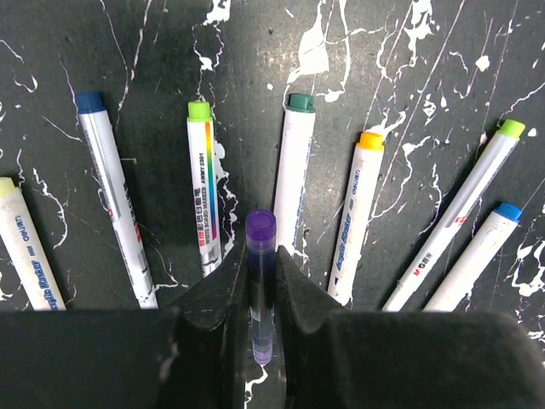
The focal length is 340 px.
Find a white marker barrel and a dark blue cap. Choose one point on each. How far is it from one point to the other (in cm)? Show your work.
White marker barrel: at (495, 232), depth: about 17.8 cm
Dark blue cap: at (88, 101), depth: about 13.0 cm
Gap in the image plane: about 20.1 cm
Depth gap = 17.8 - 13.0 = 4.8 cm
Distance = sqrt(gap in the image plane^2 + depth gap^2) = sqrt(20.1^2 + 4.8^2) = 20.7 cm
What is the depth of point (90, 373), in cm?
3.0
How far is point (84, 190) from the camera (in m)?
0.153
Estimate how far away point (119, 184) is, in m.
0.146
